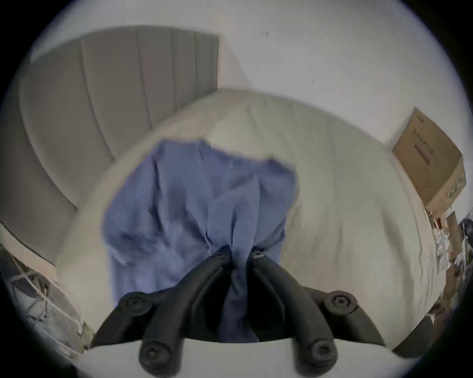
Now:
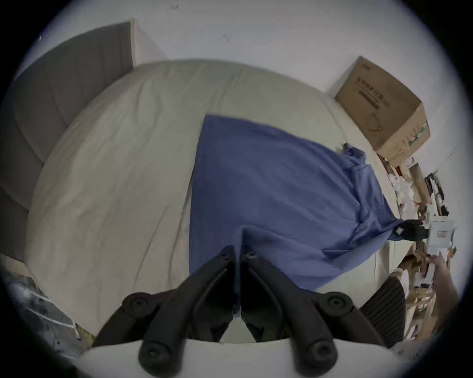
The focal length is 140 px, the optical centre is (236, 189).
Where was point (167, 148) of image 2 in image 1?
[319, 207]
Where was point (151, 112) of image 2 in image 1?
[283, 158]
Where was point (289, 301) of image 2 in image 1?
on the gripper
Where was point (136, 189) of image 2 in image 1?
[304, 247]
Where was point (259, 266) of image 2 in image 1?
on the gripper
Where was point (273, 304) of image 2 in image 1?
on the gripper
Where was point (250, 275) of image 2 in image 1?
on the gripper
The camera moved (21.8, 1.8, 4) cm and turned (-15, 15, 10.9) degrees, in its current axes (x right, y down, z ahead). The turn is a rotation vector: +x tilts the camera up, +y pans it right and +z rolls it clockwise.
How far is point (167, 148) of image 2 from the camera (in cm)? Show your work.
Same point in image 1: (319, 207)
Lens distortion: too large to triangulate
Depth by eye ≈ 23.0 cm
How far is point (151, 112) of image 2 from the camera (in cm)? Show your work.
Same point in image 1: (283, 158)
Lens distortion: too large to triangulate
Depth by eye ≈ 27.1 cm
